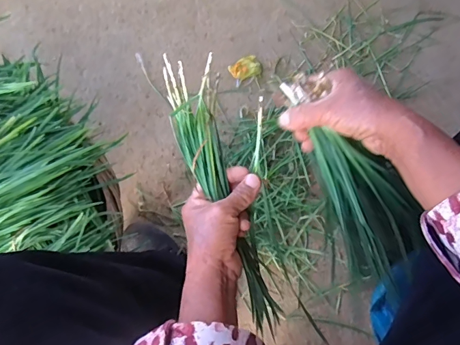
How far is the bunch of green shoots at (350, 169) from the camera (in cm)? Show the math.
Endpoints: (303, 84), (379, 279)
True size ~ 22.1 cm
Size in the image = sqrt((379 - 303)**2 + (279 - 84)**2) = 209 px
Focal length ~ 400 px
Distance from the camera = focal length * true size / size in the image = 400 * 22.1 / 209 = 42.3 cm
